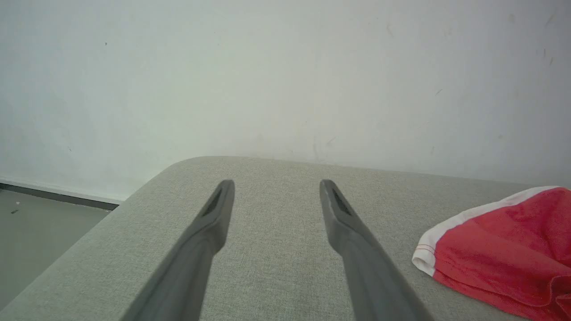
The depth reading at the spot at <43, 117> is 696 millimetres.
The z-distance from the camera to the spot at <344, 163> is 560 millimetres.
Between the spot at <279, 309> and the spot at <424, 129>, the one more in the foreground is the spot at <279, 309>.
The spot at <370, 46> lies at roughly 409 millimetres from the camera.
